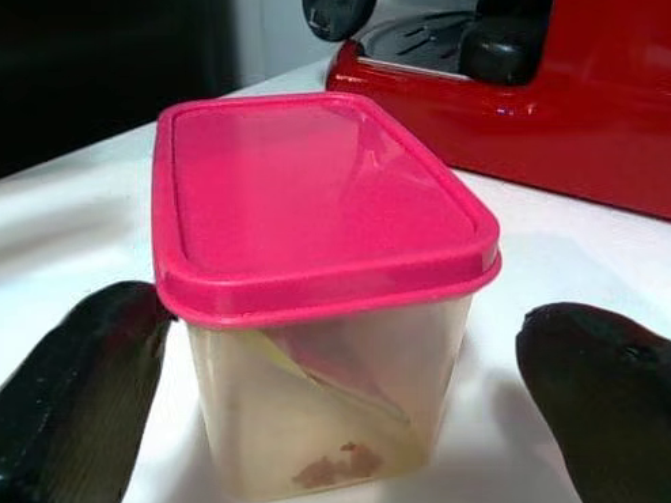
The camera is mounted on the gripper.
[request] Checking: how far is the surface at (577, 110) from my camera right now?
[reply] about 24.4 centimeters
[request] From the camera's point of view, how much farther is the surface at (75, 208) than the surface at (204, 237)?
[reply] about 14.3 centimeters
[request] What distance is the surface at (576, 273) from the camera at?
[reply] about 21.4 centimeters
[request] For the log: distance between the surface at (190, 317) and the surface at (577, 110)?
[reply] about 21.4 centimeters
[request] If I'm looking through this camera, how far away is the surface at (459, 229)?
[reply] about 10.4 centimeters
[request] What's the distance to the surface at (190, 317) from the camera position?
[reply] about 8.8 centimeters
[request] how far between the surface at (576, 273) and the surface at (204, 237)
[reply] about 16.3 centimeters
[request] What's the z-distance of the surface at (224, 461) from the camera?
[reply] about 11.8 centimeters
